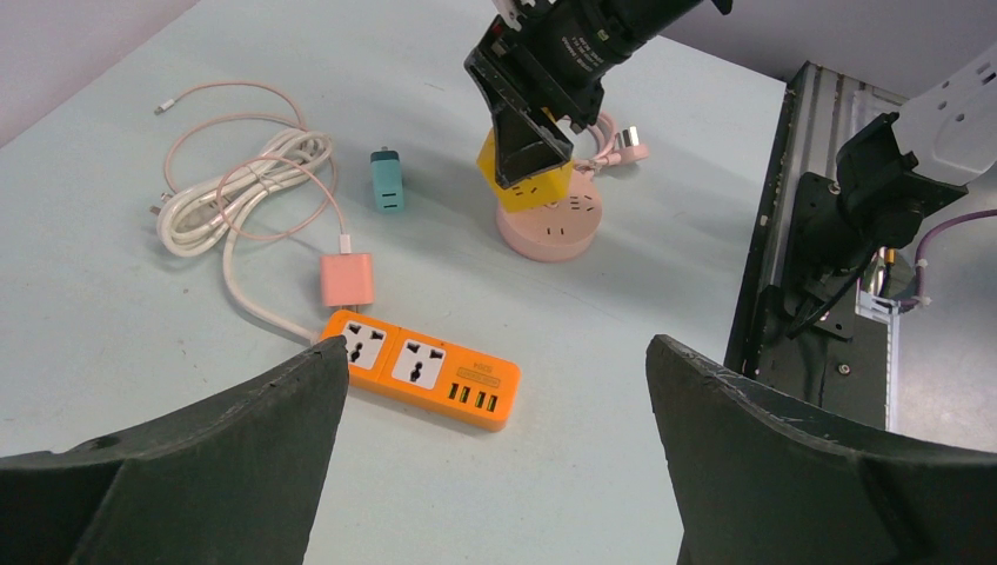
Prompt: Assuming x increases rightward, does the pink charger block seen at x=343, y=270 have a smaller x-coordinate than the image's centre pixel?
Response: yes

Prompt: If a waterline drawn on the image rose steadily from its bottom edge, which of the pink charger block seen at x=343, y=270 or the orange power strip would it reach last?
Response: the pink charger block

